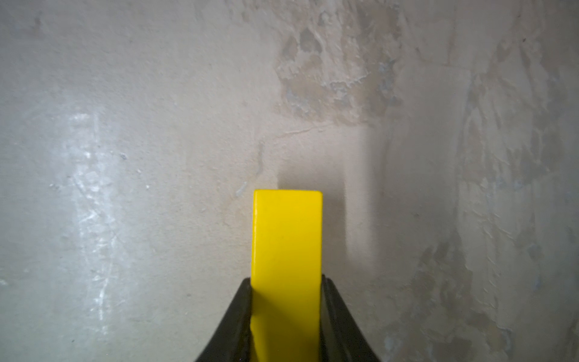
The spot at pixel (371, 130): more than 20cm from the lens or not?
No
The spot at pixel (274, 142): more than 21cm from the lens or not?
No
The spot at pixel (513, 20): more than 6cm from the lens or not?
Yes
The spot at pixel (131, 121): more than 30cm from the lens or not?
No
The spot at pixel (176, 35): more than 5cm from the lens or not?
Yes
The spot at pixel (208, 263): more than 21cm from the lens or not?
No
